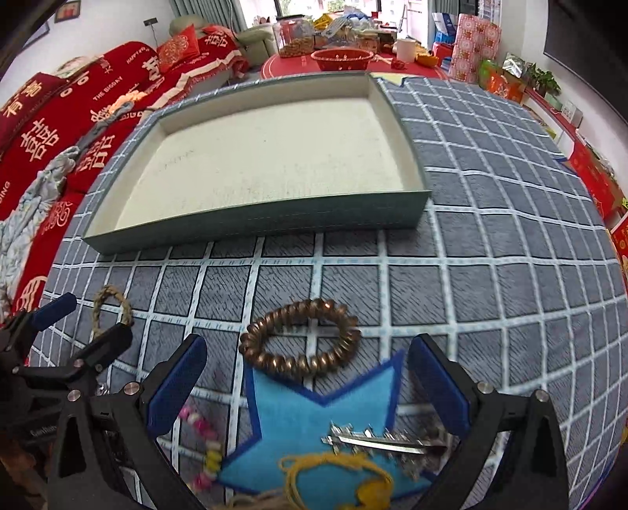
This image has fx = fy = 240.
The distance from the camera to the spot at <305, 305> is 121mm.
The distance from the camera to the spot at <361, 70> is 495mm.
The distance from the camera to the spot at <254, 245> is 158mm.
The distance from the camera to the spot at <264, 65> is 715mm.
